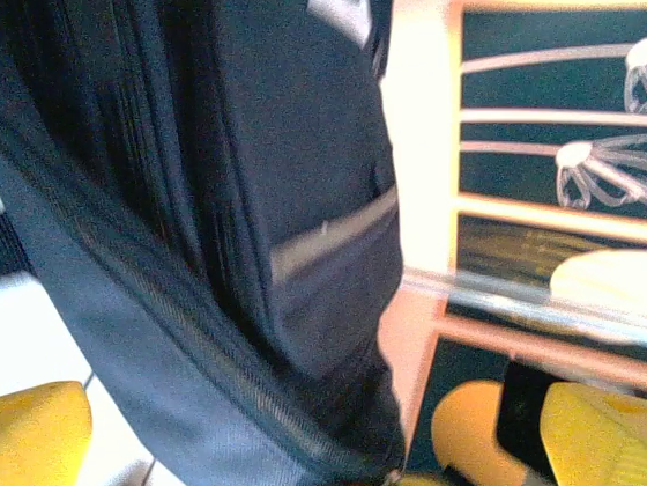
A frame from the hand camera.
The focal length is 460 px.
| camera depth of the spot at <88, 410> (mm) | 94 |
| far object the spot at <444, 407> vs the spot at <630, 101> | spot at <444, 407> |
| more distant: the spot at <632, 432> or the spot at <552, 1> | spot at <552, 1> |
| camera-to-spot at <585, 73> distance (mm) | 467 |
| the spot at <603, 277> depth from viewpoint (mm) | 756 |
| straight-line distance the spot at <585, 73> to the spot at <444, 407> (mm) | 594 |
